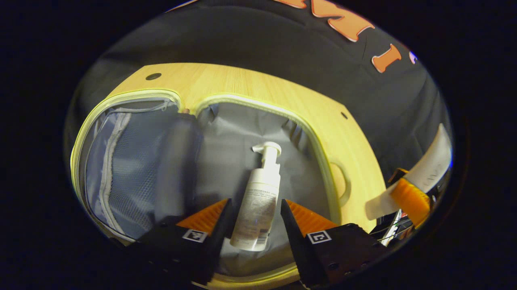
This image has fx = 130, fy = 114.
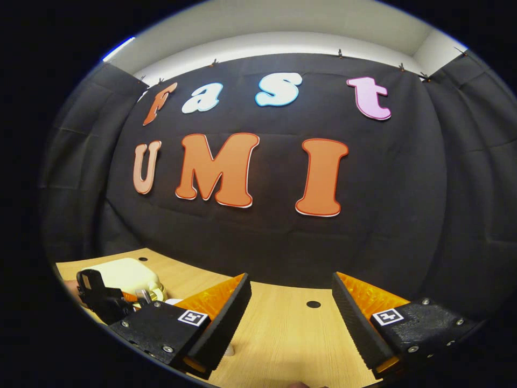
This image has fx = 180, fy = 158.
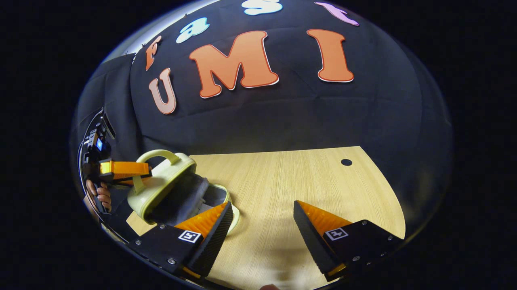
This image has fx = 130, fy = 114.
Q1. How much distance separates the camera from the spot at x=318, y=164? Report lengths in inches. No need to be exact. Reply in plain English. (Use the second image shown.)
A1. Maybe 22 inches.

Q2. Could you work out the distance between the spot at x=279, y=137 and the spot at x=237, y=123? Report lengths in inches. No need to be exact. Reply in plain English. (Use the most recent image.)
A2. ~8 inches

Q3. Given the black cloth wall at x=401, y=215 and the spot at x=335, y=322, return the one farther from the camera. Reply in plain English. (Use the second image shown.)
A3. That would be the black cloth wall at x=401, y=215.

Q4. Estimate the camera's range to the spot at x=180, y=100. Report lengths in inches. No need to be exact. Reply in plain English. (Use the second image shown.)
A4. Roughly 29 inches from the viewpoint.

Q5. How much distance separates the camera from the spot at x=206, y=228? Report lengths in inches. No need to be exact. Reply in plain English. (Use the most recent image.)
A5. Roughly 3 inches.

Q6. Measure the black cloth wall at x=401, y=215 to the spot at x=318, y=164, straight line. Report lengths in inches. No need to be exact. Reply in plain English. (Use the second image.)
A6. Close to 15 inches.

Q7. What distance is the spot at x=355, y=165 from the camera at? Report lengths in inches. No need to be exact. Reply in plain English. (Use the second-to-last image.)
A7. That's 21 inches.

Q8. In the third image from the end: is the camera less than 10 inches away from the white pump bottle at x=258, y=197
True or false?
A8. True.

